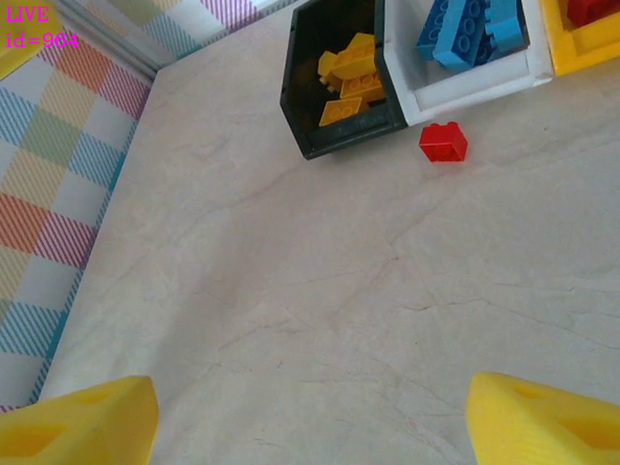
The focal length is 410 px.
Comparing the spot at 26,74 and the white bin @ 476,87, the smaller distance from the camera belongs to the white bin @ 476,87.
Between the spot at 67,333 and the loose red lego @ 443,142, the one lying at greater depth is the spot at 67,333.
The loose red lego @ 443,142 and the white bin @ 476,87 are 0.051 m apart.
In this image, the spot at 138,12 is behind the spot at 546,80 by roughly 0.458 m.
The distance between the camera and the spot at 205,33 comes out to 0.793 m.
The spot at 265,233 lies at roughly 0.494 m from the camera.
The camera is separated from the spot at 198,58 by 0.788 m.
